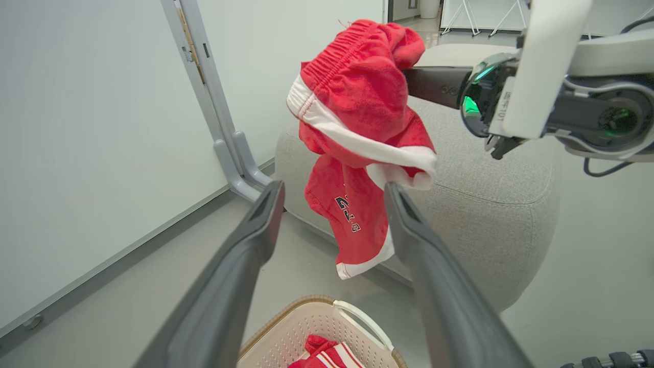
[INFO] camera proximity the seat at (486, 204) vs the shorts at (357, 102): The shorts.
[INFO] the spot at (274, 272) depth (from camera): 26 in.
[INFO] the spot at (584, 227) rearward offset from the spot at (521, 215): 14 in.
[INFO] depth of the spot at (84, 222): 22 in.
